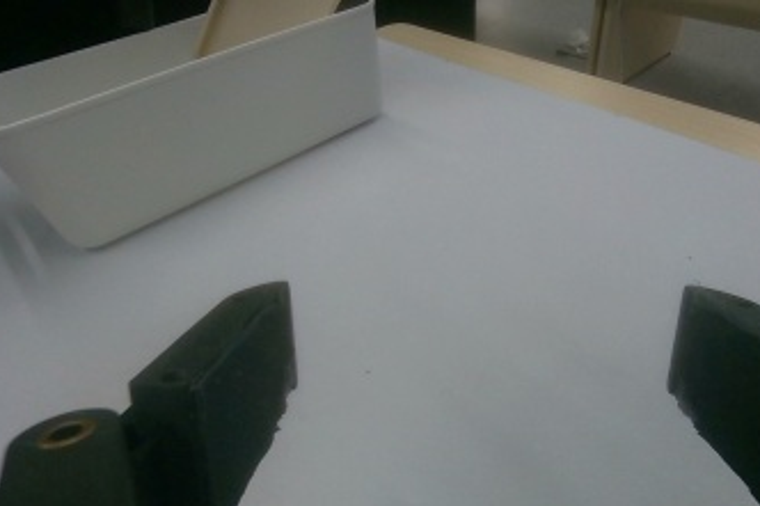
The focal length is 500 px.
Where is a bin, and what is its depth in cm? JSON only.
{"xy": [181, 138], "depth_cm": 33.0}
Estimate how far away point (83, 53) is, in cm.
36.1
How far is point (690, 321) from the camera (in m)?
0.09
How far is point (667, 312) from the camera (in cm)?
25.9
